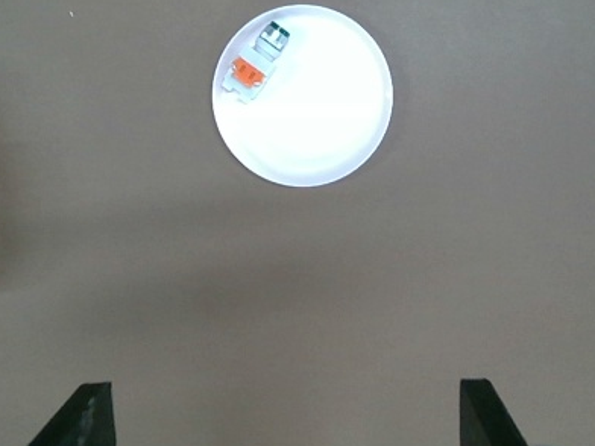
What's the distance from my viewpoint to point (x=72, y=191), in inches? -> 26 inches
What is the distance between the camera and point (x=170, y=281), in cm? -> 66 centimetres
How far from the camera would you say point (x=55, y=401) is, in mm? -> 700 millimetres
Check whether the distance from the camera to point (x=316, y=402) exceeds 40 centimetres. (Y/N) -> Y
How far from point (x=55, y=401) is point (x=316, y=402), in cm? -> 30 centimetres
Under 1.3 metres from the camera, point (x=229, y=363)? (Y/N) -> Y
